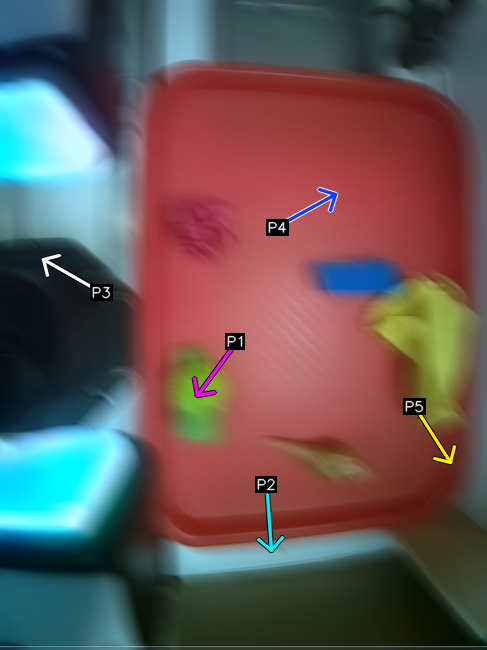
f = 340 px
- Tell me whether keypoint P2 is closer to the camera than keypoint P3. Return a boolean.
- false
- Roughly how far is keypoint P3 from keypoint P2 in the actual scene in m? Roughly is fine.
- 0.33 metres
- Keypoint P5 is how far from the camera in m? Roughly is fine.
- 0.31 metres
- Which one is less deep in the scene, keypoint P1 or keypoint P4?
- keypoint P1
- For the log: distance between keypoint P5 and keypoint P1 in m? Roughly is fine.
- 0.26 metres
